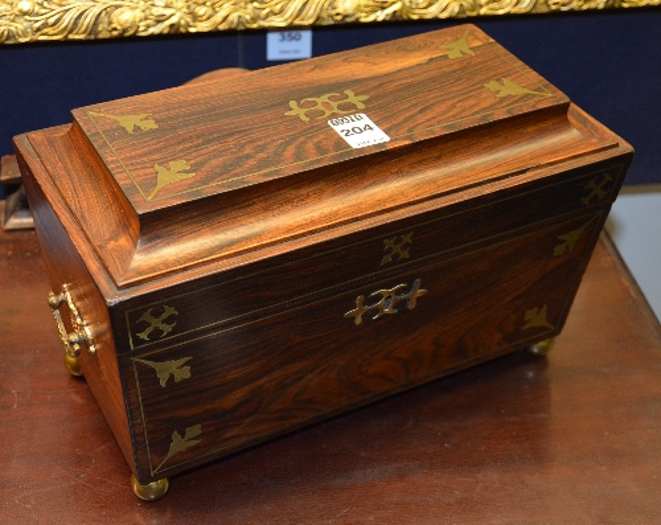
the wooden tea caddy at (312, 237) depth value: 716 millimetres
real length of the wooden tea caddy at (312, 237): 325 millimetres
